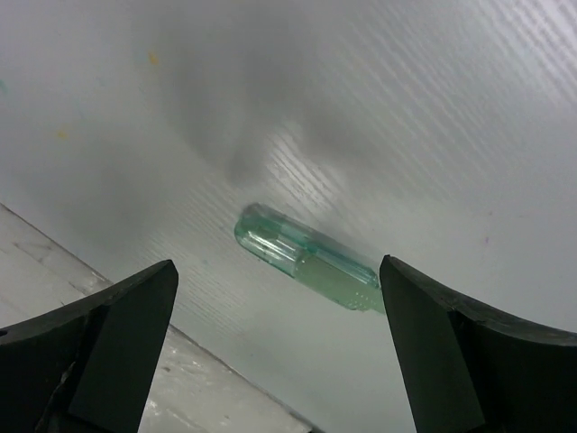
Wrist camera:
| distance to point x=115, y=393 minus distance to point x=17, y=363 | 3.4 centimeters |
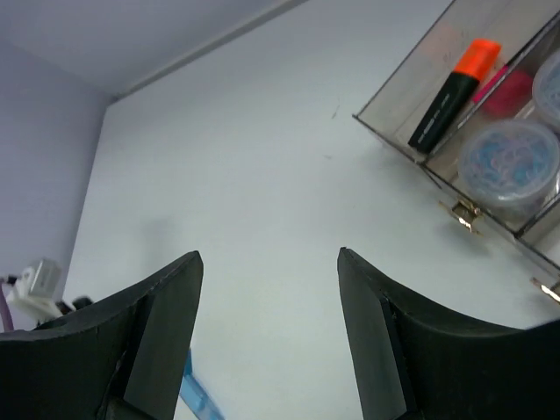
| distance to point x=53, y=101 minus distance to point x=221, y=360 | 36.3 centimeters |
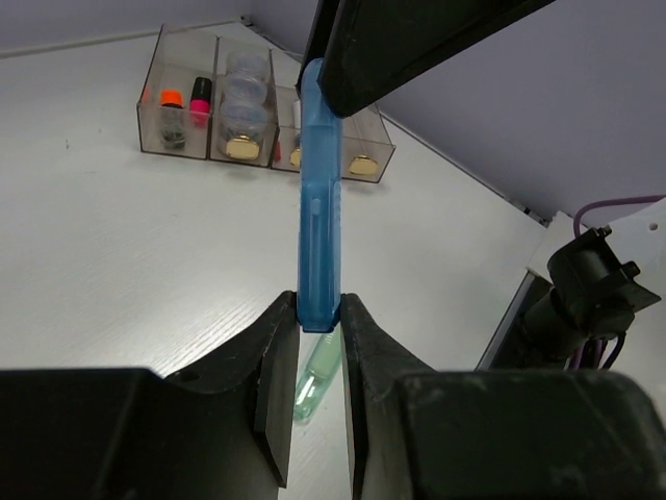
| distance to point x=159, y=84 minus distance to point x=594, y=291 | 22.3 centimeters |
